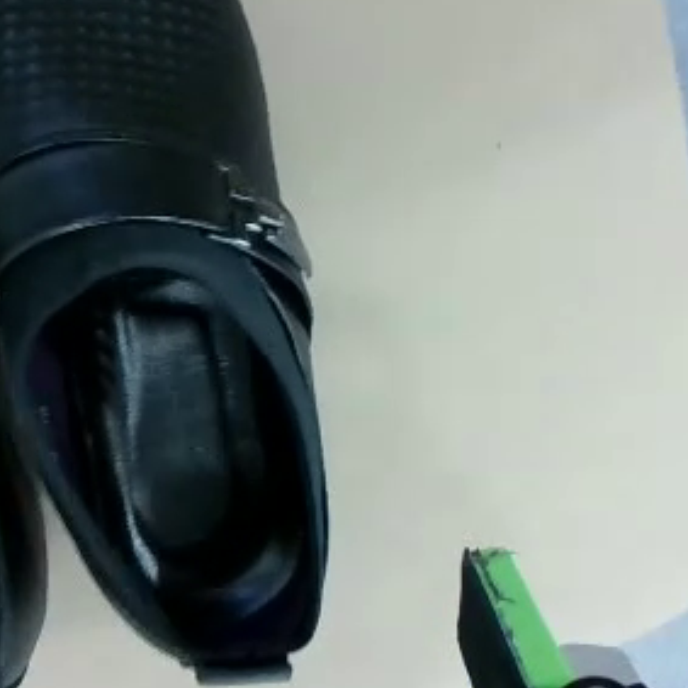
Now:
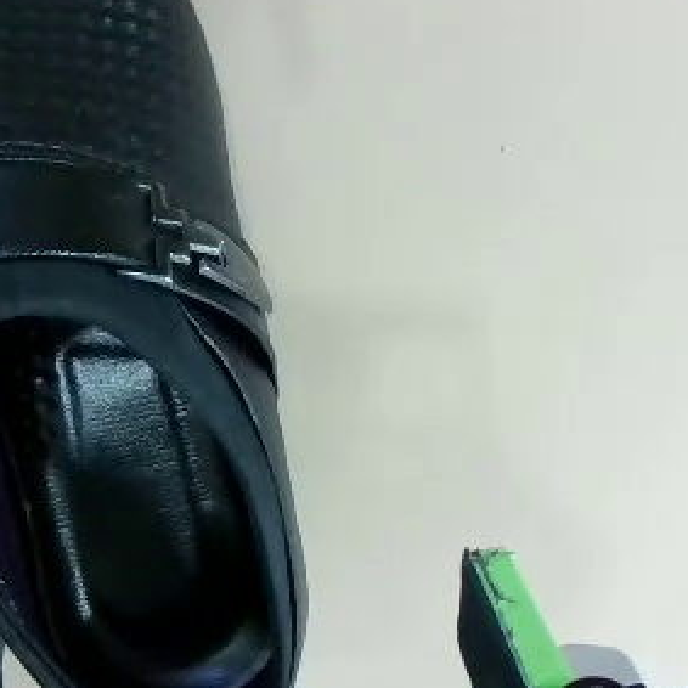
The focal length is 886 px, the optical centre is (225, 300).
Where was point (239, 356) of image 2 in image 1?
[290, 311]
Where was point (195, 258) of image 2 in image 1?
[264, 228]
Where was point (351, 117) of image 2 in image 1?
[368, 118]
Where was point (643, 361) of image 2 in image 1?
[604, 338]
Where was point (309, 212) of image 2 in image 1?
[329, 197]
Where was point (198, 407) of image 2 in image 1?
[261, 353]
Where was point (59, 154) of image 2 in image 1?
[153, 138]
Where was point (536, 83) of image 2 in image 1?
[524, 96]
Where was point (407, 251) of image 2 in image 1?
[409, 234]
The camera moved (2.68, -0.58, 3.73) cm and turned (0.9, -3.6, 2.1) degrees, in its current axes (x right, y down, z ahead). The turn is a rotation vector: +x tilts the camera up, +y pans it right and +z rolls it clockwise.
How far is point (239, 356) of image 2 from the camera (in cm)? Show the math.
In image 1: (290, 311)
Lens distortion: small
With the camera's turn undone = (290, 311) rotated by (-0.9, 3.6, -2.1) degrees = (347, 322)
Parallax in x = 347 - 239 = 108 px
Pixels from centre = 347 - 225 = 122 px
Depth = (focal length * move right - pixels from centre * move ahead) / parallax = (886 * 2.68 - 122 * 3.73) / 108 = (2374.48 - 455.06) / 108 = 1919.42 / 108 = 17.8 cm
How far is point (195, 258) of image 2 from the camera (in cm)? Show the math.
In image 1: (264, 228)
Lens distortion: small
With the camera's turn undone = (264, 228) rotated by (-0.9, 3.6, -2.1) degrees = (317, 239)
Parallax in x = 317 - 195 = 122 px
Pixels from centre = 317 - 225 = 92 px
Depth = (focal length * move right - pixels from centre * move ahead) / parallax = (886 * 2.68 - 92 * 3.73) / 122 = (2374.48 - 343.16) / 122 = 2031.32 / 122 = 16.7 cm
